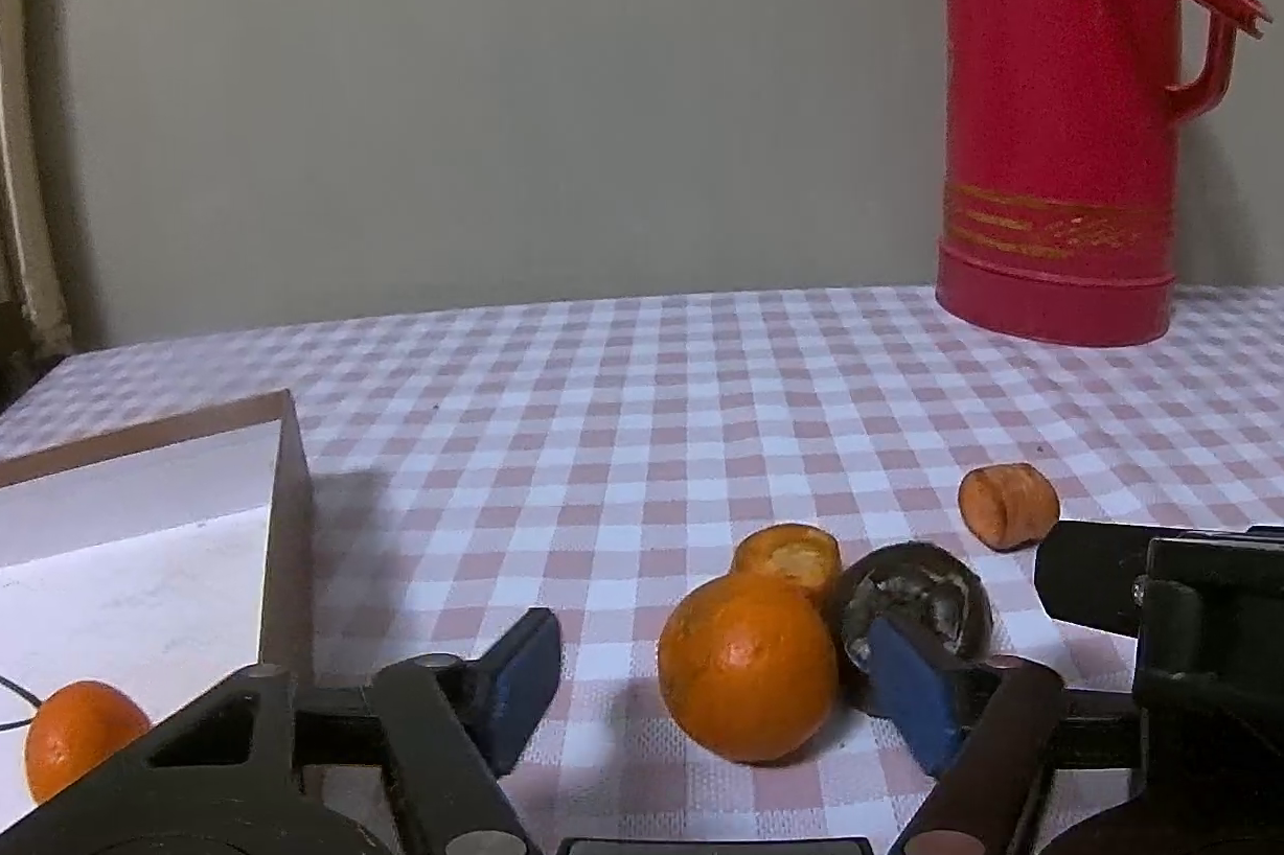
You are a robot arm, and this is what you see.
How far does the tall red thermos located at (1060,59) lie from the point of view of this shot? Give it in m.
Maybe 0.332 m.
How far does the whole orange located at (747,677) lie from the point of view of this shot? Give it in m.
Maybe 0.147 m.
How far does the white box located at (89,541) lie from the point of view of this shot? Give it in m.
Maybe 0.231 m.
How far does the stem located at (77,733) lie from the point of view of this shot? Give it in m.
Maybe 0.116 m.
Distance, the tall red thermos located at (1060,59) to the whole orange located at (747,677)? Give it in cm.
About 34.2 cm, straight-line.
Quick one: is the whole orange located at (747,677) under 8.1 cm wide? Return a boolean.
true
